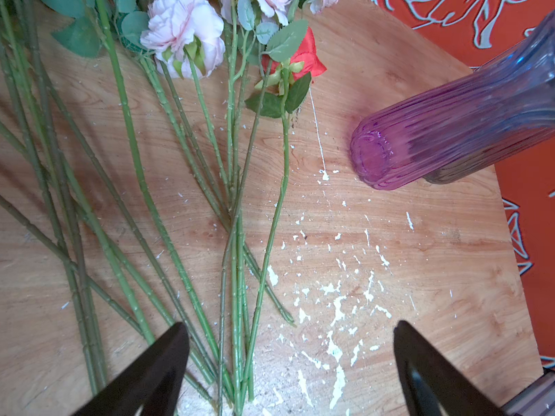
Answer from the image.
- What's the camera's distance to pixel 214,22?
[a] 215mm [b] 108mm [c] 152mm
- [a]
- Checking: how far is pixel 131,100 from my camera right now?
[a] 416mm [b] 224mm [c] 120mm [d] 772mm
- [b]
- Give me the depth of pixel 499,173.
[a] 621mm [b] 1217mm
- [a]
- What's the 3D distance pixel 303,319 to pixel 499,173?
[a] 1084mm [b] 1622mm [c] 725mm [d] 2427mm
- [c]
